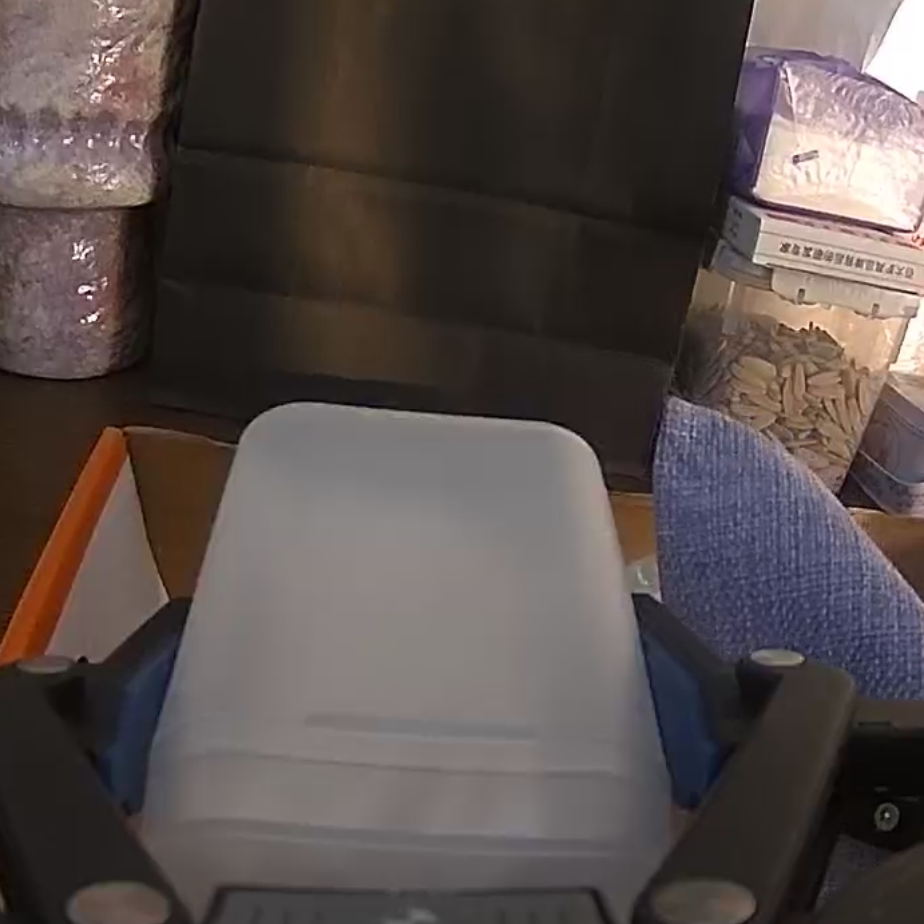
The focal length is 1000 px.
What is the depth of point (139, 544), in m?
0.300
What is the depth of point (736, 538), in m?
0.194
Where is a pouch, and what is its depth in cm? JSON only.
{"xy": [769, 563], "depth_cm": 18.7}
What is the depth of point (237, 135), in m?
0.451
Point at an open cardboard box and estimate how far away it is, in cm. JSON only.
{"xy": [60, 536], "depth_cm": 23.8}
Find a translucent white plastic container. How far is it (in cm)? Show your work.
Pixel: (408, 550)
Endpoints: (178, 658), (643, 661)
Size in the image = √((643 − 178)² + (661 − 658)²) = 465 px
Real size ≈ 5.7 cm
Distance from the camera = focal length × real size / size in the image = 1000 × 5.7 / 465 = 12.3 cm
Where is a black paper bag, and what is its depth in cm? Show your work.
Pixel: (462, 108)
Endpoints: (187, 68), (730, 162)
Size in the image = √((730 − 187)² + (162 − 68)²) = 551 px
Real size ≈ 25.6 cm
Distance from the camera = focal length × real size / size in the image = 1000 × 25.6 / 551 = 46.5 cm
